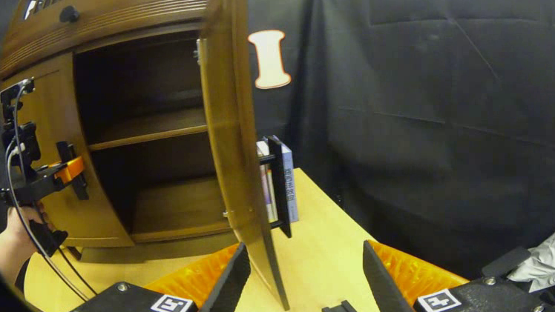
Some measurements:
1. depth of the table seen at (x=313, y=268)
Roughly 49.5 centimetres.
2. Work out how much farther the spot at (x=210, y=179) lies from the camera than the spot at (x=300, y=269) does.
Roughly 28.1 centimetres farther from the camera.
3. Identify the one closer to the camera: the spot at (x=101, y=143) or the spot at (x=352, y=210).
The spot at (x=101, y=143) is closer.
4. How distant is the spot at (x=101, y=143) from the spot at (x=210, y=179)?
Roughly 43.0 centimetres.
5. Which is the far one, the spot at (x=435, y=96) or the spot at (x=268, y=91)?
The spot at (x=268, y=91) is farther.
6. What distance is the spot at (x=355, y=46) from the camera at?
I'd estimate 78.7 centimetres.
7. Measure the table seen at (x=313, y=268) to the spot at (x=355, y=46), straight line.
Just about 86.0 centimetres.
8. distance the spot at (x=435, y=96) and the spot at (x=300, y=269)
62.9 centimetres or so.
